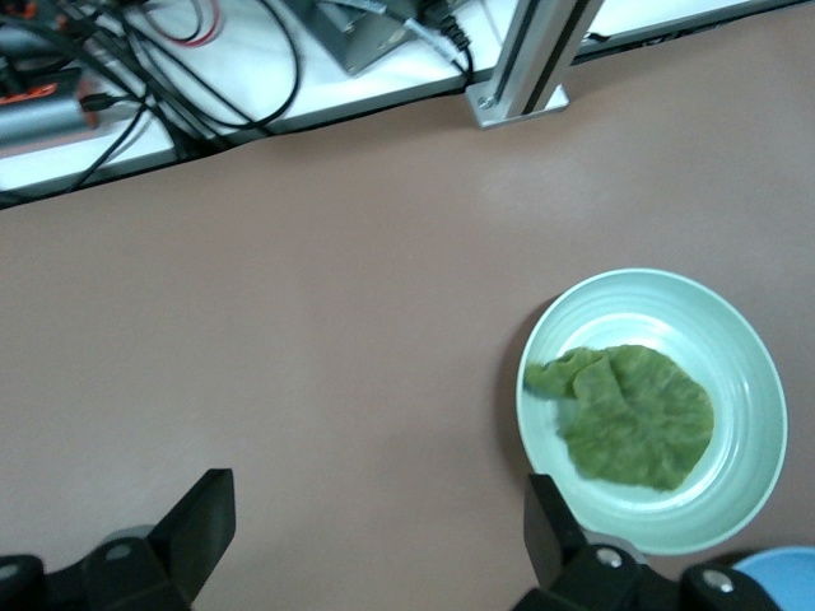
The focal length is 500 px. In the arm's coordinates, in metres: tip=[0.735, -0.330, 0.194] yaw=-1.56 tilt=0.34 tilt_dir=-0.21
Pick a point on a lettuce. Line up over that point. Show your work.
Lettuce: at (637, 416)
Where the gripper would land: (378, 465)
Offset right in the picture ≈ 0.186 m
Offset up in the picture ≈ 0.028 m
Picture right, in the arm's axes = (cos(yaw), sin(yaw)) = (cos(-1.56), sin(-1.56)) = (0.011, -1.000)
Picture up, in the arm's axes = (-sin(yaw), cos(yaw)) = (1.000, 0.011)
Move = offset right * picture right + offset up * picture up = 0.186 * (0.011, -1.000) + 0.028 * (1.000, 0.011) = (0.030, -0.186) m
New position = tip + move = (0.735, -0.330) + (0.030, -0.186) = (0.765, -0.516) m
Distance to move = sqrt(0.030^2 + (-0.186)^2) = 0.188 m
Lined up before moving (within 0.02 m)? 0.188 >= 0.02, so no
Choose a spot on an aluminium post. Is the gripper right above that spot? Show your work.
Aluminium post: at (527, 64)
Where the gripper would land: (378, 465)
Offset right in the picture ≈ 0.107 m
Offset up in the picture ≈ 0.274 m
Picture right, in the arm's axes = (cos(yaw), sin(yaw)) = (cos(-1.56), sin(-1.56)) = (0.011, -1.000)
Picture up, in the arm's axes = (-sin(yaw), cos(yaw)) = (1.000, 0.011)
Move = offset right * picture right + offset up * picture up = 0.107 * (0.011, -1.000) + 0.274 * (1.000, 0.011) = (0.275, -0.104) m
New position = tip + move = (0.735, -0.330) + (0.275, -0.104) = (1.010, -0.434) m
Distance to move = sqrt(0.275^2 + (-0.104)^2) = 0.294 m
Lined up (within 0.02 m)? 0.294 >= 0.02, so no
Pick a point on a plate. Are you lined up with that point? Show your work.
Plate: at (750, 371)
Where the gripper would land: (378, 465)
Offset right in the picture ≈ 0.278 m
Offset up in the picture ≈ 0.060 m
Picture right, in the arm's axes = (cos(yaw), sin(yaw)) = (cos(-1.56), sin(-1.56)) = (0.011, -1.000)
Picture up, in the arm's axes = (-sin(yaw), cos(yaw)) = (1.000, 0.011)
Move = offset right * picture right + offset up * picture up = 0.278 * (0.011, -1.000) + 0.060 * (1.000, 0.011) = (0.063, -0.277) m
New position = tip + move = (0.735, -0.330) + (0.063, -0.277) = (0.798, -0.607) m
Distance to move = sqrt(0.063^2 + (-0.277)^2) = 0.284 m
Lined up (within 0.02 m)? 0.284 >= 0.02, so no
